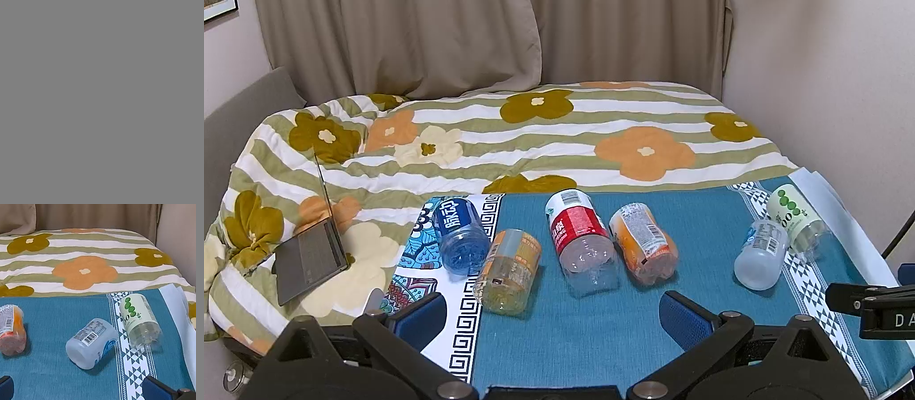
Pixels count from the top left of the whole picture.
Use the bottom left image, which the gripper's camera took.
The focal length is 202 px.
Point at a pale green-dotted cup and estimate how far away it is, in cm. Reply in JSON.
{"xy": [139, 322], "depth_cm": 33.3}
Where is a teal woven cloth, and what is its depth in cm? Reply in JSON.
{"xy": [52, 380], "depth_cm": 32.9}
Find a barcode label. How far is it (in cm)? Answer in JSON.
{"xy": [90, 337], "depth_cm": 31.3}
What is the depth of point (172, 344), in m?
0.366
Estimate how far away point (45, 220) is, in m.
1.291
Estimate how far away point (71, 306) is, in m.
0.453
